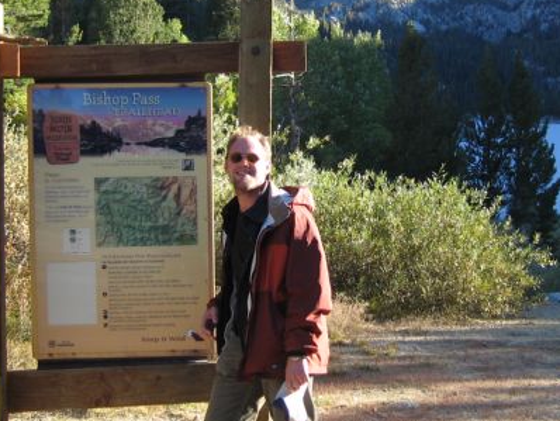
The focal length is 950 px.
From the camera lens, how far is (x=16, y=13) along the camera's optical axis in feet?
71.8

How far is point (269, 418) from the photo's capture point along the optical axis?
4880 millimetres

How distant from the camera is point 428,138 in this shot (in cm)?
4028

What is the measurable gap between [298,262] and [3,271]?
1.61 metres

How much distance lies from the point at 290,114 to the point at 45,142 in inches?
1525

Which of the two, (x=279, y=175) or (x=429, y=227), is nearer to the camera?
(x=429, y=227)

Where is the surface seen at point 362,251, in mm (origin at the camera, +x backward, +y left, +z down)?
(-12745, -1109, 548)

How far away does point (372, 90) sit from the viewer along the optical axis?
52237mm

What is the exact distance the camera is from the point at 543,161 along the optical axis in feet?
118

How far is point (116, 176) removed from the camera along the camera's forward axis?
467 cm

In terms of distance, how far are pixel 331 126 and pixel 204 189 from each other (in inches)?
1762

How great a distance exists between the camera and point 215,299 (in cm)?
452

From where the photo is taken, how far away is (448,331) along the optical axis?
1116 cm

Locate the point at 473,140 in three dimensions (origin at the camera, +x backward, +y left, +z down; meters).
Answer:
(-37.98, -7.81, -2.84)

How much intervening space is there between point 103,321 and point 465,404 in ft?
12.0

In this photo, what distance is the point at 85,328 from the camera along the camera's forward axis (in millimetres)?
4725

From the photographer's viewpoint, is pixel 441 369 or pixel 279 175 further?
pixel 279 175

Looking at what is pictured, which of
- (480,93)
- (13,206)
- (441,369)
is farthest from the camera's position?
(480,93)

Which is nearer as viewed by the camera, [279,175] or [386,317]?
[386,317]

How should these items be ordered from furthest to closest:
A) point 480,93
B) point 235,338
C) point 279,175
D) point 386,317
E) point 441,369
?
point 480,93, point 279,175, point 386,317, point 441,369, point 235,338

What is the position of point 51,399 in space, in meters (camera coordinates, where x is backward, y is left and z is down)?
(-4.69, 1.10, 0.91)

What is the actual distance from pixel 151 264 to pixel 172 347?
42 cm

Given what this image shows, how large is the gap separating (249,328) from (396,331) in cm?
711
